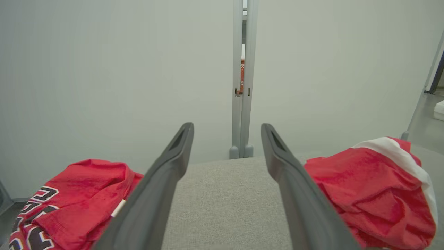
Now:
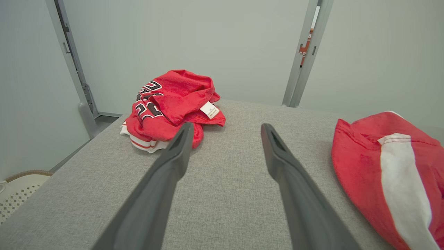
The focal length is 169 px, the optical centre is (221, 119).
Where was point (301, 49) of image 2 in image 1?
[236, 92]
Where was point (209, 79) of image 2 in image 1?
[124, 165]
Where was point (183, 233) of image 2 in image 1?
out of view
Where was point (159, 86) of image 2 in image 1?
[55, 191]
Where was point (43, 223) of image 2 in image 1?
out of view
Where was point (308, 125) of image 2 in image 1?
[252, 190]
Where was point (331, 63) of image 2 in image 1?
[267, 100]
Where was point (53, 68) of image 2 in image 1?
out of view
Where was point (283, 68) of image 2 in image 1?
[224, 112]
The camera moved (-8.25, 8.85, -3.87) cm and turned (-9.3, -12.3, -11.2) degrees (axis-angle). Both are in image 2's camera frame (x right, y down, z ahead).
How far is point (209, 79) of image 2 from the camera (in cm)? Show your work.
Same point in image 1: (124, 165)
Lens distortion: small
With the camera's turn undone = (124, 165) rotated by (9.3, 12.3, 11.2) degrees = (165, 120)
Parallax in x = 165 − 209 = -44 px
Pixels from centre = 165 − 221 = -56 px
Depth = (focal length × move right − pixels from centre × move ahead) ÷ parallax = (169 × (-8.25) − (-56) × (-3.87)) ÷ (-44) = (-1394.25 − 216.72) ÷ (-44) = -1610.97 ÷ (-44) = 36.6 cm
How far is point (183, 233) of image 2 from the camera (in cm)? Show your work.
Same point in image 1: out of view, so can't triangulate
Estimated depth ≈ 18.0 cm
